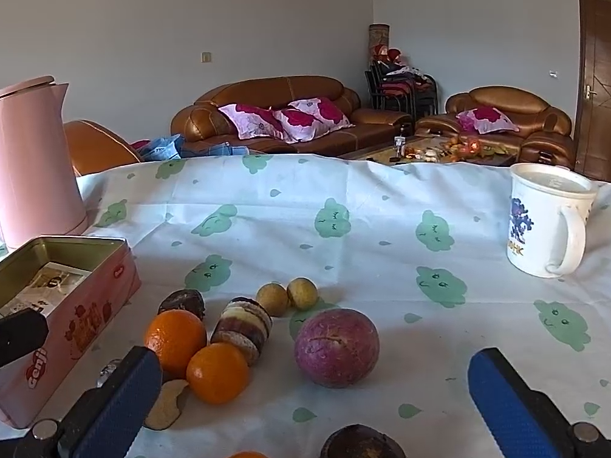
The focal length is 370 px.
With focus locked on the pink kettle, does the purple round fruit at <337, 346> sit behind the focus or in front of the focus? In front of the focus
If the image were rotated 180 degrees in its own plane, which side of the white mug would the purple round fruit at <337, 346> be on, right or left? Right
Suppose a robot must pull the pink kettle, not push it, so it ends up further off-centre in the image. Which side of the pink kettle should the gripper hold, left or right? Left
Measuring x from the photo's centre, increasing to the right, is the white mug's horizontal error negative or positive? Positive
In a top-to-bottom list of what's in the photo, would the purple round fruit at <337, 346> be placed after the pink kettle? Yes
